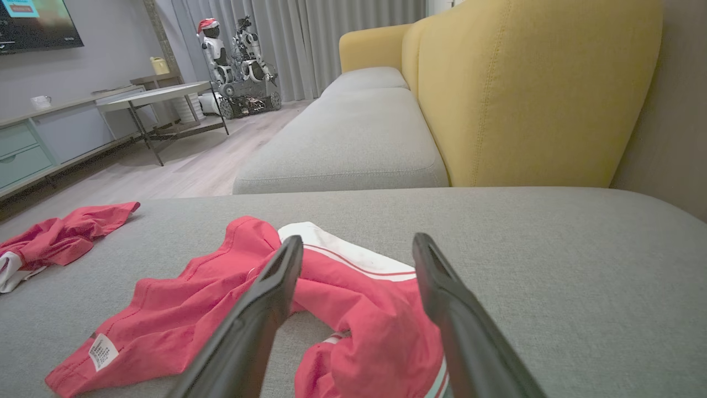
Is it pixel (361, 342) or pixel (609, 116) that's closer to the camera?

pixel (361, 342)

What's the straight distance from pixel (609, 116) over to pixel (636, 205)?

0.192 m

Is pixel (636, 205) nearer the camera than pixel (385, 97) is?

yes

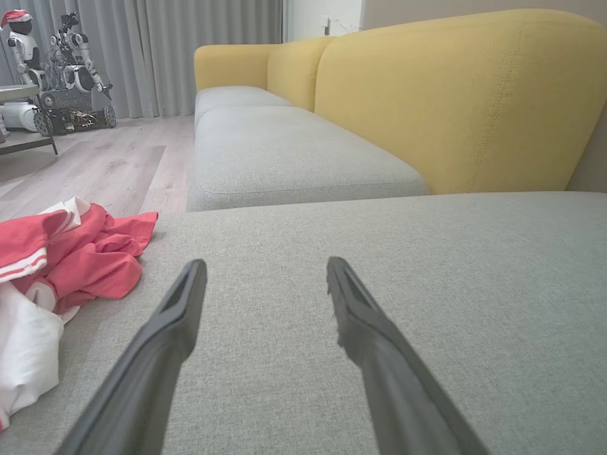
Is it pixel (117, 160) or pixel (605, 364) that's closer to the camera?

pixel (605, 364)

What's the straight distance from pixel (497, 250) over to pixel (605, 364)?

0.149 m

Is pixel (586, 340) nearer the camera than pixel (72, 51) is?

yes

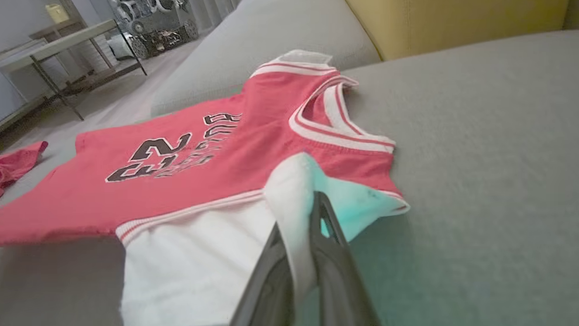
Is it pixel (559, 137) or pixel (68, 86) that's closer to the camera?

pixel (559, 137)

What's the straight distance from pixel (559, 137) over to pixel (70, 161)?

0.534 m

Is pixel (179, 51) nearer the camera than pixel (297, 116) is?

no

